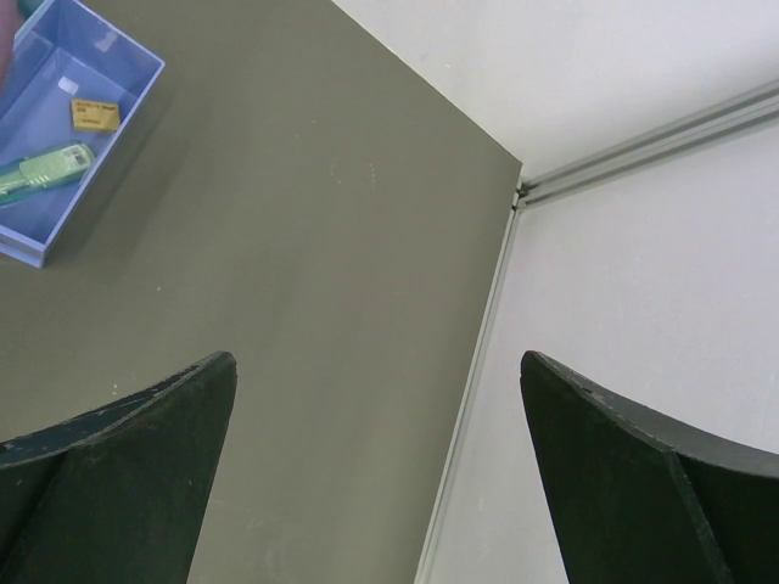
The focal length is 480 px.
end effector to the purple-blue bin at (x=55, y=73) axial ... 11.6 inches
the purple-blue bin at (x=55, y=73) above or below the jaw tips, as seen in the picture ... above
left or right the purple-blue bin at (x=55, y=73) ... left
